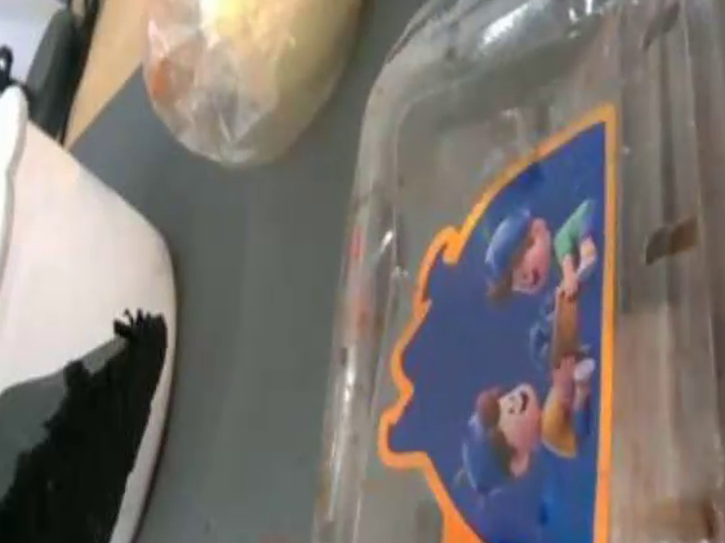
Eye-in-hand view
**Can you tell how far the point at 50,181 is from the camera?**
28.9 cm.

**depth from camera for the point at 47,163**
29.4 cm.

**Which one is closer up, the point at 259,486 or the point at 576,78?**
The point at 576,78.

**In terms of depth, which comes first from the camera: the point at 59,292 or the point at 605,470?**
The point at 605,470.

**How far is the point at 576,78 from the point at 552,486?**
6.4 cm.

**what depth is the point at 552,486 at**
10.1 cm.

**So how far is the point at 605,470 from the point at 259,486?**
15.2 cm.

